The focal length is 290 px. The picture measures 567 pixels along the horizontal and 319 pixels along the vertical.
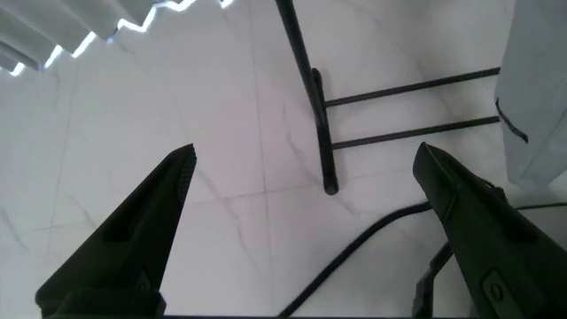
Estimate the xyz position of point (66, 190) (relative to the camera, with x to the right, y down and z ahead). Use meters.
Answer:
(-0.774, 0.111, 1.049)

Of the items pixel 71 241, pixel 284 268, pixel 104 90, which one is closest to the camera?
pixel 284 268

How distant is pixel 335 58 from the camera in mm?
963

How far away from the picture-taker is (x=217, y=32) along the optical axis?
1.13 m

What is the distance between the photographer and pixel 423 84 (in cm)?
86.0

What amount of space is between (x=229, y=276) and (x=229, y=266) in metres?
0.03

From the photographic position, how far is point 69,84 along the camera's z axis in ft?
4.07

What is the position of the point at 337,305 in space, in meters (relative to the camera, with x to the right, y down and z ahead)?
(0.148, 0.367, 0.730)

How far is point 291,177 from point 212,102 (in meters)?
0.41

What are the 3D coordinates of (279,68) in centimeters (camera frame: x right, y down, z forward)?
(-0.1, -32.0, 100.9)

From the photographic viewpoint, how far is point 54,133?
3.834 ft

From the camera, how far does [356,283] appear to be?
2.416 feet

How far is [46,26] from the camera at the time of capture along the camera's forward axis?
1169mm

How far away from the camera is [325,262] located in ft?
2.53

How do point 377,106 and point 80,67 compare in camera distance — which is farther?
point 80,67

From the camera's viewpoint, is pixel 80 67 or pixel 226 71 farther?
pixel 80 67

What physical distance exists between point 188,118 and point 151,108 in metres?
0.17

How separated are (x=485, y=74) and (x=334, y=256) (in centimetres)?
67.7

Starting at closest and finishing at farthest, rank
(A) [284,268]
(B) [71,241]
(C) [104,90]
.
(A) [284,268] < (B) [71,241] < (C) [104,90]

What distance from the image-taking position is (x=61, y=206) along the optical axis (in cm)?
103.2

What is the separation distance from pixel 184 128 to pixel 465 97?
89.1 centimetres

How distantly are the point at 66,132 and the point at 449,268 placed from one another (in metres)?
1.40

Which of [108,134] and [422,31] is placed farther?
[108,134]
